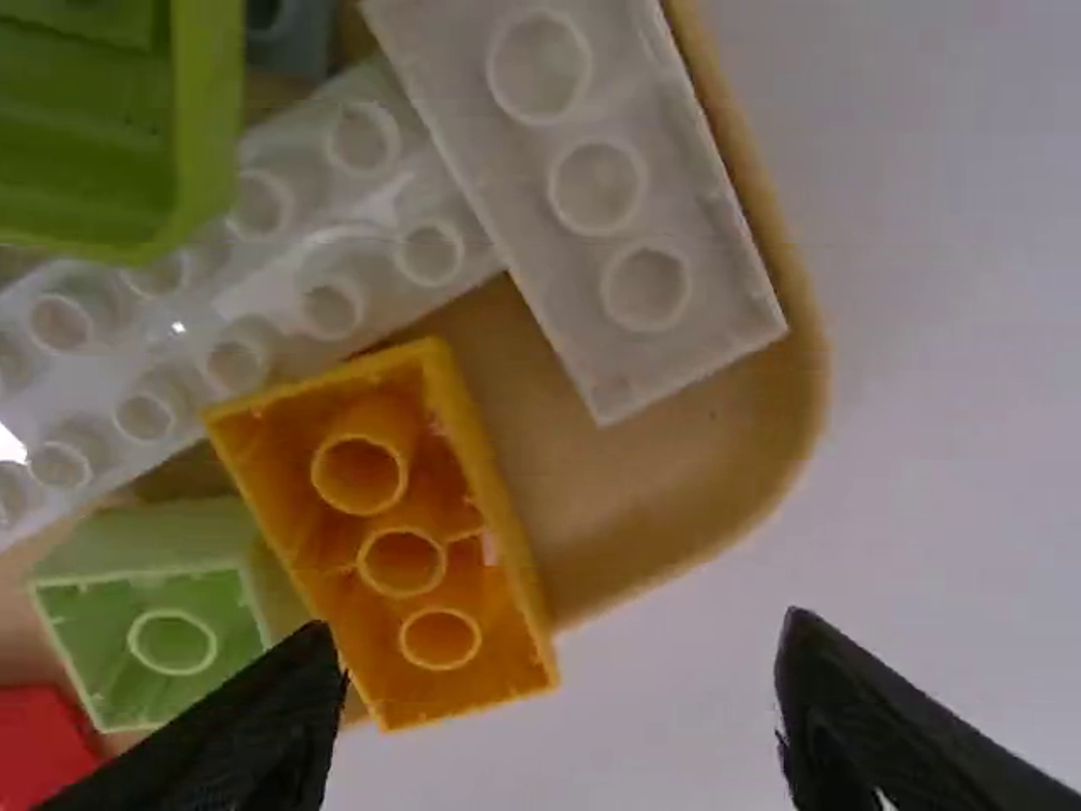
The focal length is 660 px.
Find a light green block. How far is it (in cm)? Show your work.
Pixel: (161, 627)
Edges: (59, 653), (264, 553)
Apparent span = sqrt((264 - 59)^2 + (653 - 553)^2) = 228 px
True span: about 3.5 cm
Depth = focal length * true span / apparent span = 660 * 3.5 / 228 = 10.1 cm
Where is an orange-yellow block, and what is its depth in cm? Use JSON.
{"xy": [402, 538], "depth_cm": 10.3}
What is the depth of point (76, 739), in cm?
12.9
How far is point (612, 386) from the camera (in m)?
0.10
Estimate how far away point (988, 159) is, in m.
0.11
